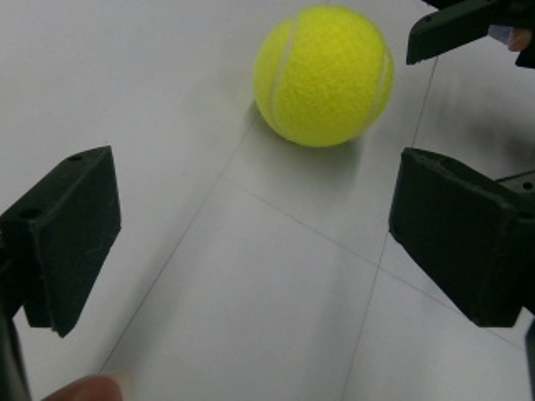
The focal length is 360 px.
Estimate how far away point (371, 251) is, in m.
0.187
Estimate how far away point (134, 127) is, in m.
0.183
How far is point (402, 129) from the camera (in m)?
0.234
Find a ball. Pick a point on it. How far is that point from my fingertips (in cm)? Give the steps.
Where the fingertips would meet: pixel (248, 184), depth ≈ 10.8 cm
Ball: pixel (325, 76), depth ≈ 15.4 cm
Ahead = object depth − fingertip depth = 15.4 − 10.8 = 4.6 cm
Right of the fingertips ≈ 3.5 cm
Down from the fingertips ≈ -4.8 cm
Distance = √(ahead² + right² + down²) = √(4.6² + 3.5² + (-4.8)²) = 7.5 cm
